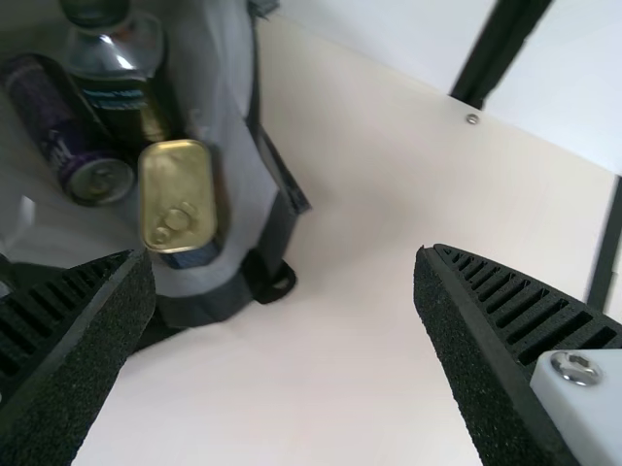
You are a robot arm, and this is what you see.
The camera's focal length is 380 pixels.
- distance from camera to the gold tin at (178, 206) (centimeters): 29.0
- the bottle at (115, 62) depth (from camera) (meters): 0.240
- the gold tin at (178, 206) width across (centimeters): 5.5
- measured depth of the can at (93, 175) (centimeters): 30.1
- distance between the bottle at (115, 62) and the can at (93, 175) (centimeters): 10.0
